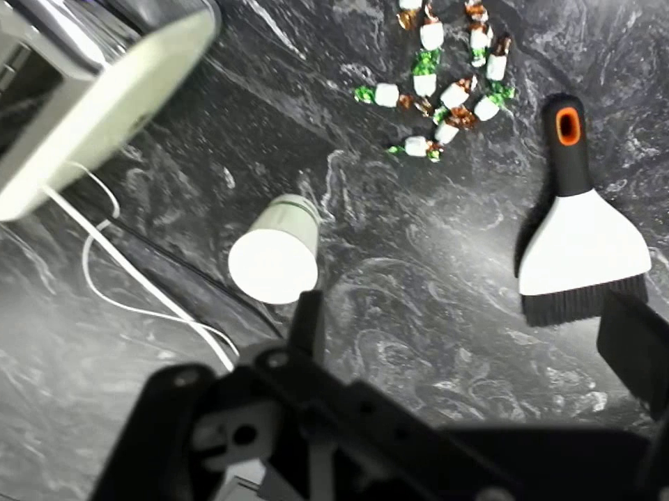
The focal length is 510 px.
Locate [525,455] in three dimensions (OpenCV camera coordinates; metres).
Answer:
(0.033, 0.035, 0.086)

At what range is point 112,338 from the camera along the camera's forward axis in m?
0.739

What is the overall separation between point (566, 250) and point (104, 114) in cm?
46.6

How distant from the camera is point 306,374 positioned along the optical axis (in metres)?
0.109

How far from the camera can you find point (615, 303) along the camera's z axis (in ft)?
0.476

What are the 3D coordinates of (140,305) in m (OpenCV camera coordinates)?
(-0.257, 0.073, 0.698)

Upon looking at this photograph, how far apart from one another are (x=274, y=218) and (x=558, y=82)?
1.027ft

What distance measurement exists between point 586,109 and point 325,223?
0.992ft

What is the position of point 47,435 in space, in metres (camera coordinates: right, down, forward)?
(-0.474, 0.307, 0.876)

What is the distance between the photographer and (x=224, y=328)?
2.317ft

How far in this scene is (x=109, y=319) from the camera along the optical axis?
0.720m

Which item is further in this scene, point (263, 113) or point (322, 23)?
point (263, 113)

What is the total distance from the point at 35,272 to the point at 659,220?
30.25 inches

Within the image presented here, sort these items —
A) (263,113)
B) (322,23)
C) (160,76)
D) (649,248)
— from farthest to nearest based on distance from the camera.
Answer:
(649,248)
(263,113)
(322,23)
(160,76)

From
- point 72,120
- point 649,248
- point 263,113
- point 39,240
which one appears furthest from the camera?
point 39,240

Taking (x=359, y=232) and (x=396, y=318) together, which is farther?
(x=396, y=318)

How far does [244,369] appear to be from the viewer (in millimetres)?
118

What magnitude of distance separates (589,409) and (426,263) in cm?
34.8

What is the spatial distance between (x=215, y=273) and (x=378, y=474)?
59.8cm

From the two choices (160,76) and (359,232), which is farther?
(359,232)

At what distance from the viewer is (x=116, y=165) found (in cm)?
59.3

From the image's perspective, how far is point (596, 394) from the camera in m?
0.701

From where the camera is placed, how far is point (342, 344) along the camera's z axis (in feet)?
2.289
